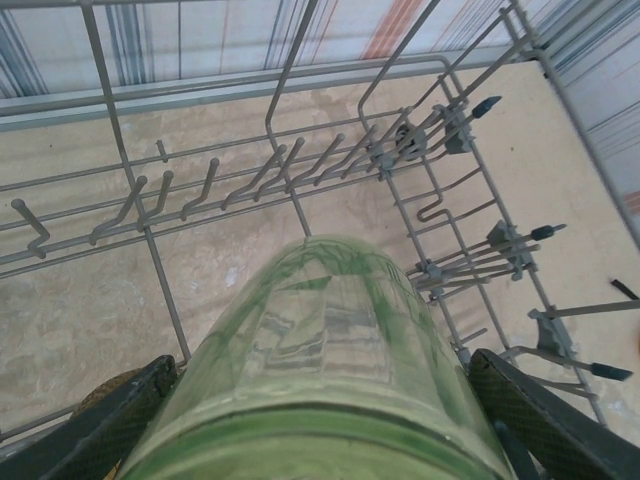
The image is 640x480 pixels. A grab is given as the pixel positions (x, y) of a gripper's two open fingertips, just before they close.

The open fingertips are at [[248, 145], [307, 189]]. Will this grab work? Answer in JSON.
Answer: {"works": true}

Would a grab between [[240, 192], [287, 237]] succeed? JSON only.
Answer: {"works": false, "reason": "slips"}

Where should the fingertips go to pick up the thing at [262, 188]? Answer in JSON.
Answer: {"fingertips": [[248, 165], [280, 197]]}

